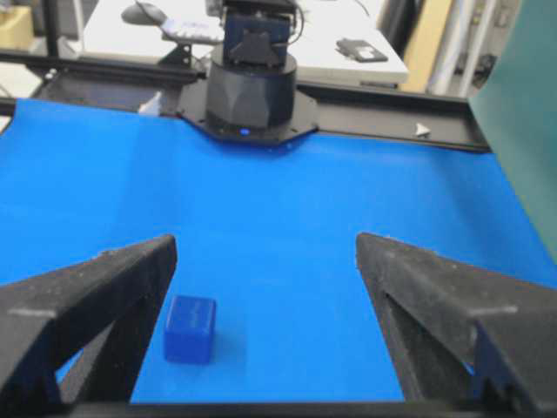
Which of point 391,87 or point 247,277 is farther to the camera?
point 391,87

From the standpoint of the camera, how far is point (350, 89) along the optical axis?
92.5 centimetres

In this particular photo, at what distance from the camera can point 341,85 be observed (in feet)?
3.054

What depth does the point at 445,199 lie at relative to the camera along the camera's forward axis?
72.1cm

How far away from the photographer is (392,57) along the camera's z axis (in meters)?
1.199

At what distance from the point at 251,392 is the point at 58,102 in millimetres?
561

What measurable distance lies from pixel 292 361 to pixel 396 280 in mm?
374

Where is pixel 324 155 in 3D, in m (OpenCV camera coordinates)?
(0.067, -0.083, 0.771)

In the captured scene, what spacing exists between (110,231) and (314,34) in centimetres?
83.1

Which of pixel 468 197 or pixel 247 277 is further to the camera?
pixel 468 197

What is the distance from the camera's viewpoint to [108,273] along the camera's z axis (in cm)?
11.3

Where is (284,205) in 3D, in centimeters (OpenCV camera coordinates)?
(1.1, -1.4, 66.7)

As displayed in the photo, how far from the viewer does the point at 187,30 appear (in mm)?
1149

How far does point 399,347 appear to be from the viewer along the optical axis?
12.6cm

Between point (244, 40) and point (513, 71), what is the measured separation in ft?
1.322

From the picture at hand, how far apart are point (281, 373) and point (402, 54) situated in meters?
2.168

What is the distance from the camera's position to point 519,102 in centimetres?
80.0

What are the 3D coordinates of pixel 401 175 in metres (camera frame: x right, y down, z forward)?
(0.169, -0.055, 0.754)

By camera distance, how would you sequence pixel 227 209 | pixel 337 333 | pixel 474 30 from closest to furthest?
pixel 337 333, pixel 227 209, pixel 474 30

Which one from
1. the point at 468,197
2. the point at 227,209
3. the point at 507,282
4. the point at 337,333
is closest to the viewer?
the point at 507,282

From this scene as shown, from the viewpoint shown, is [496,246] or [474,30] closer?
[496,246]

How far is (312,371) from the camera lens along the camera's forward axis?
1.567 feet

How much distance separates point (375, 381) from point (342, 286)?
11.5 cm
